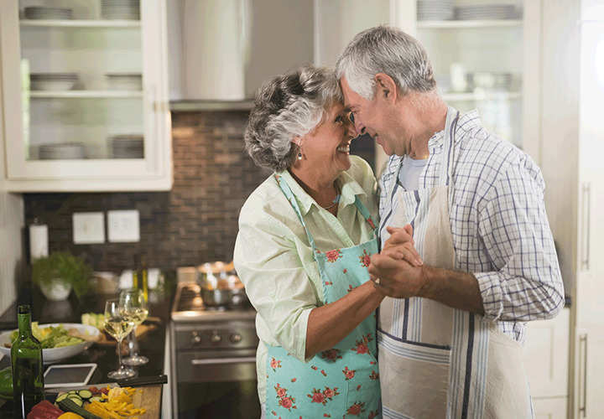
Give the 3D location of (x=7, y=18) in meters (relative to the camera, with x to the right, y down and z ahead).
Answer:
(-1.32, -0.85, 2.72)

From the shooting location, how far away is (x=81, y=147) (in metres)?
2.84

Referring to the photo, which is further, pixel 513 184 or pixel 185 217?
pixel 185 217

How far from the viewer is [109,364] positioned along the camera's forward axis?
2.02 metres

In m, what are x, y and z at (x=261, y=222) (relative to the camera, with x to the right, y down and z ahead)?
(-0.10, 0.03, 1.52)

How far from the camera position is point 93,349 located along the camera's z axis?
7.15ft

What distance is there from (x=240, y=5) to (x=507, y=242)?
2008 mm

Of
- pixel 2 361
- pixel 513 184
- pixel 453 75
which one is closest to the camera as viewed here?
pixel 513 184

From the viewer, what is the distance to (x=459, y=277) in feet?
4.30

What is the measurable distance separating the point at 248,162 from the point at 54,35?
1.12 meters

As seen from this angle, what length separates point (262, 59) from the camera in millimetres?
2857

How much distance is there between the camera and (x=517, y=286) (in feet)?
4.21

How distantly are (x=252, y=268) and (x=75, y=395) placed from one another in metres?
0.55

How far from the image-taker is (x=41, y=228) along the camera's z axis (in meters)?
3.04

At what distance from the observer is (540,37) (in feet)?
9.21

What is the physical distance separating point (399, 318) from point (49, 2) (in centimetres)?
227

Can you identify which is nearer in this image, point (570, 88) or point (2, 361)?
point (2, 361)

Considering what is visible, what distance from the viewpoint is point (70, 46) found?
2.83m

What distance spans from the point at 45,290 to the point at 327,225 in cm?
180

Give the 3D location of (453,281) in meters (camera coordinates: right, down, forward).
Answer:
(0.33, 0.15, 1.31)

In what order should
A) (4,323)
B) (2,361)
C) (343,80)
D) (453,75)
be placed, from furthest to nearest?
(453,75), (4,323), (2,361), (343,80)

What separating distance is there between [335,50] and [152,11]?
877 millimetres

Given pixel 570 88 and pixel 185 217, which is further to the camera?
pixel 185 217
